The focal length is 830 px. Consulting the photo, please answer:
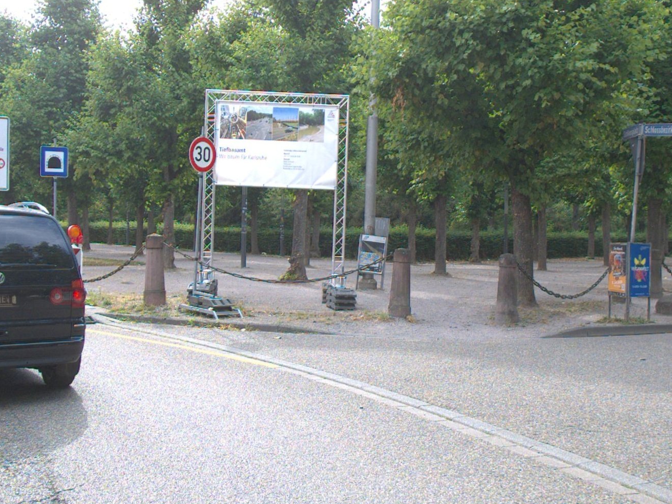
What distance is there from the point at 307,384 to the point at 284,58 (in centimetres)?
1261

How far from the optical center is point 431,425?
6.67 m

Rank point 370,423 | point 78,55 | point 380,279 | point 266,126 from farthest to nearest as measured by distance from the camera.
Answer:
point 78,55, point 380,279, point 266,126, point 370,423

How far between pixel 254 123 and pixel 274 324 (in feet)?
15.0

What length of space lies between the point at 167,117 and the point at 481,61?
1275 centimetres

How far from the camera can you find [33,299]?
6982 millimetres

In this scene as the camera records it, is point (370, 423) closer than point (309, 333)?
Yes

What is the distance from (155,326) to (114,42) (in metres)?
14.3

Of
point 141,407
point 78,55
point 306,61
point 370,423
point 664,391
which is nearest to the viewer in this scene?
point 370,423

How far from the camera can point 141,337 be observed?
1178 cm

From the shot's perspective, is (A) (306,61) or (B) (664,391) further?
(A) (306,61)

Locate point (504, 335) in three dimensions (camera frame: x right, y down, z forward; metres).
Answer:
(2.61, 1.24, 12.94)

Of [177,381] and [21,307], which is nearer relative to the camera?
[21,307]

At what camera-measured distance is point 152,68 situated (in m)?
26.4

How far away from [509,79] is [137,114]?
13498mm

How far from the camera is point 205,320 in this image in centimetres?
1319

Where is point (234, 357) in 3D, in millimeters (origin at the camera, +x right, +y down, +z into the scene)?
(-1239, 1230, 10133)

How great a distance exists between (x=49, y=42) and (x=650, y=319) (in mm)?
25188

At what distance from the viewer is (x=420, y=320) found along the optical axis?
46.8ft

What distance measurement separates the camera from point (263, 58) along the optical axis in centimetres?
1944

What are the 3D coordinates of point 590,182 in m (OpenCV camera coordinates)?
(10.82, -2.84, 35.32)

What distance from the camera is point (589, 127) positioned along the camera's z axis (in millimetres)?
14594

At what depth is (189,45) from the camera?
68.5 feet
